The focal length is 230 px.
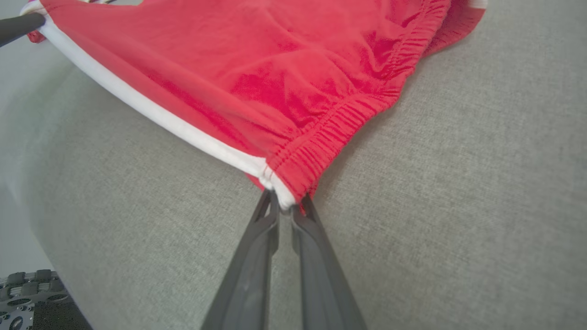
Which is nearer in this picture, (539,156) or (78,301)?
(539,156)

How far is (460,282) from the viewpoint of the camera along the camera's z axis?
0.299 ft

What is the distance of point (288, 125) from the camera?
5.30 inches

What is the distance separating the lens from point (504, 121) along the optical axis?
11.9 centimetres

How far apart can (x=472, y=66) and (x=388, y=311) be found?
0.158 metres

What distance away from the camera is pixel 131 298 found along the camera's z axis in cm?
12.0

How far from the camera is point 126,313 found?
11.8 centimetres

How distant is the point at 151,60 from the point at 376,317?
0.224 metres

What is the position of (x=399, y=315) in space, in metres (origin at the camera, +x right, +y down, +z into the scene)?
(0.043, 0.055, 0.091)

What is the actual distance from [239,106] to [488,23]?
7.75 inches

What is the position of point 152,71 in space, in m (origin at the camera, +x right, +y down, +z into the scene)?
(-0.110, -0.084, 0.167)

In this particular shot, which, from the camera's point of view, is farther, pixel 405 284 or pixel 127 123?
pixel 127 123

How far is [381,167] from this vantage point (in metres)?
0.120

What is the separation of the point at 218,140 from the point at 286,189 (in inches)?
2.54

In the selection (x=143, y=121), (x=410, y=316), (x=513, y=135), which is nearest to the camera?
(x=410, y=316)

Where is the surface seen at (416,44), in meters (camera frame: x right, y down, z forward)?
(0.079, -0.090, 0.145)

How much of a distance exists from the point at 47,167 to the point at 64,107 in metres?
0.074

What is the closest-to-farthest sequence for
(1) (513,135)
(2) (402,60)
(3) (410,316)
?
(3) (410,316), (1) (513,135), (2) (402,60)

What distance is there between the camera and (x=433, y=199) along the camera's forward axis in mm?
108

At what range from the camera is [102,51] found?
17.5 centimetres

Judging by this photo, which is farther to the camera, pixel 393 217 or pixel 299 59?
pixel 299 59

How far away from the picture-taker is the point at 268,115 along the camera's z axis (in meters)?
0.140

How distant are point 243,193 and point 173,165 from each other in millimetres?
59
